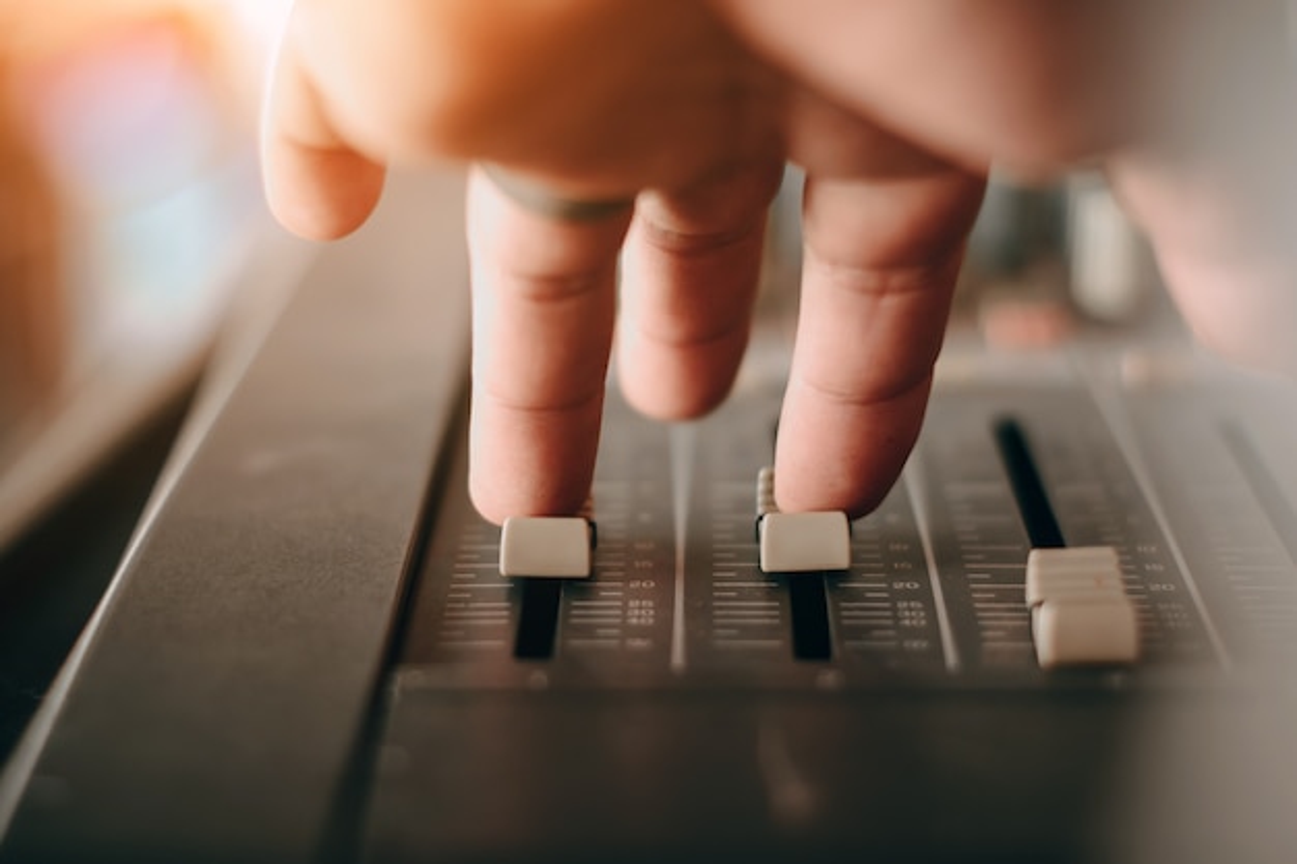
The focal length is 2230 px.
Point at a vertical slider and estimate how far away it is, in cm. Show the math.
Location: (1065, 574)
Opposite edges: (999, 421), (1105, 664)
Size in the image = √((1105 − 999)² + (664 − 421)²) = 265 px
Actual size ≈ 3.3 cm
Depth = focal length × actual size / size in the image = 2230 × 3.3 / 265 = 27.8 cm
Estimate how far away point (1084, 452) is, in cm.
32.8
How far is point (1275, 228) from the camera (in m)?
0.252
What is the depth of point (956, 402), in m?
0.345
